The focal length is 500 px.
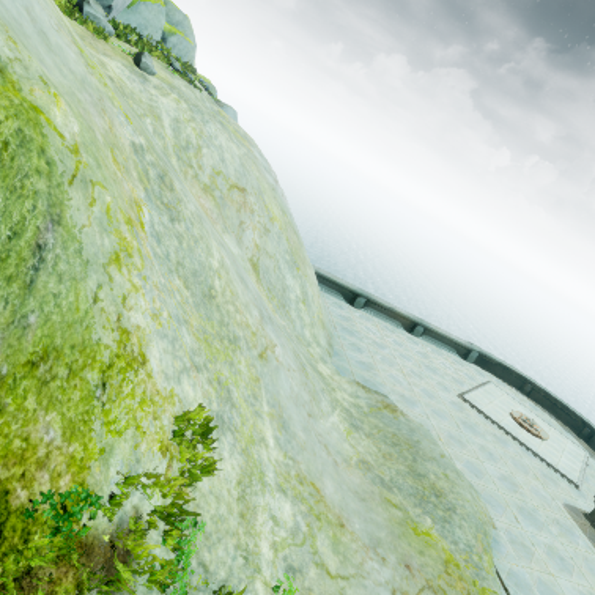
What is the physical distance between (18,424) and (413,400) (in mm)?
15106

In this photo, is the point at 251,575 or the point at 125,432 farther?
the point at 251,575

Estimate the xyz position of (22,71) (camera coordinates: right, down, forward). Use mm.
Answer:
(-2712, -2232, 5352)

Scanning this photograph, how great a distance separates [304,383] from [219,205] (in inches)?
223

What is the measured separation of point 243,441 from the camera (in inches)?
309

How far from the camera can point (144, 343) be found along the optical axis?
20.3ft

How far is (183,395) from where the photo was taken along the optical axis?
22.1 feet

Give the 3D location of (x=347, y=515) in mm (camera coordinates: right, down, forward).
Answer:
(942, 4052, 9076)

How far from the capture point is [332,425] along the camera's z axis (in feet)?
38.6

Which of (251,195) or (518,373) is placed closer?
(251,195)

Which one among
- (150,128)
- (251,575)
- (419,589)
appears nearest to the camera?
(251,575)

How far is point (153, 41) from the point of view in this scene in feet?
62.8

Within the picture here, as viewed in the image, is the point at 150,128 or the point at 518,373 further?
the point at 518,373

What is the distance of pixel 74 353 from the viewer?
5.30 m

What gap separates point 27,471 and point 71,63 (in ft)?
17.5

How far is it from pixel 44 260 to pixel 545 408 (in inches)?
1090

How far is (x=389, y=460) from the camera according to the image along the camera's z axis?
12202 millimetres

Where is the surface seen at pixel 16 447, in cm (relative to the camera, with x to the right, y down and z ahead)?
(-260, 142, 483)

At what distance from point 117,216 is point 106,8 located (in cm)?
1509

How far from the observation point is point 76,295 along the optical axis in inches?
209

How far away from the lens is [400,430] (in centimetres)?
1424

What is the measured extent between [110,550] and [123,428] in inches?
49.1

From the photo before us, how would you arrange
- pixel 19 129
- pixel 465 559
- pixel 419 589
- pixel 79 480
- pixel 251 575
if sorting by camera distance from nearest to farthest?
pixel 19 129, pixel 79 480, pixel 251 575, pixel 419 589, pixel 465 559
